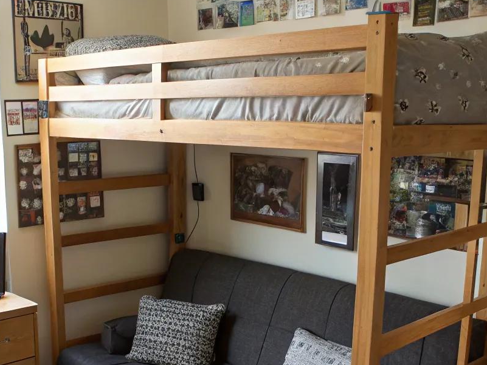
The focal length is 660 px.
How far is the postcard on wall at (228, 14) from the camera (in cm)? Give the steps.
Edges: (227, 0), (227, 28)
Physical span ~ 15.0 cm
Apparent span = 28 - 0 = 28 px
Distance from the camera = focal length * physical span / apparent span = 660 * 15.0 / 28 = 353.6 cm
